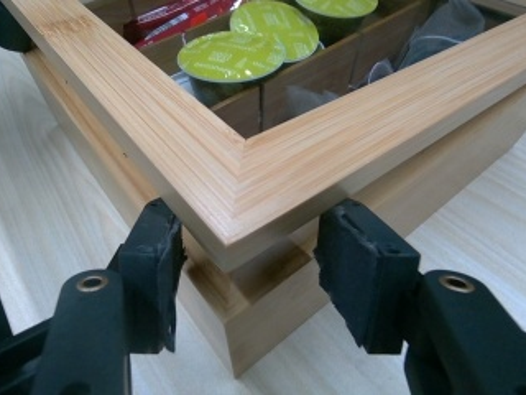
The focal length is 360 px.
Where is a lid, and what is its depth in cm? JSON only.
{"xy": [229, 56], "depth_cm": 17.2}
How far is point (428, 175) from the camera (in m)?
0.134
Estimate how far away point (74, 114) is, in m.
0.166
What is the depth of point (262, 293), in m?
0.091
